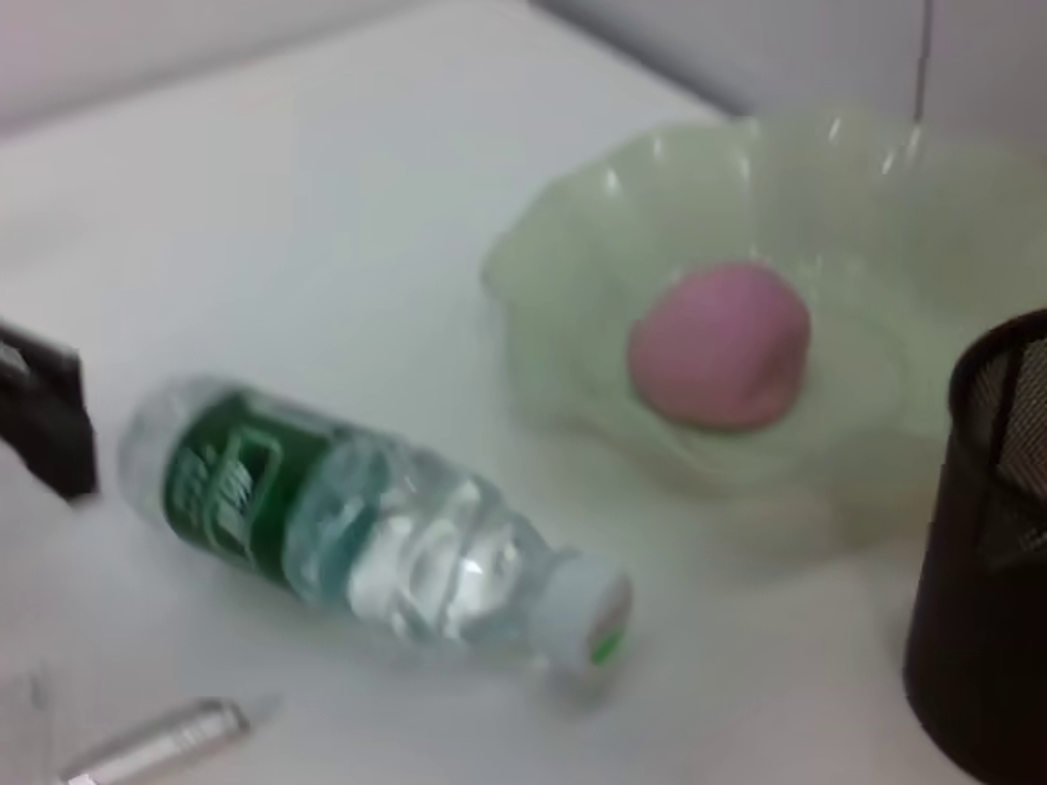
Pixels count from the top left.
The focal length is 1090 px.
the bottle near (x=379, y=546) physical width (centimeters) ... 5.6
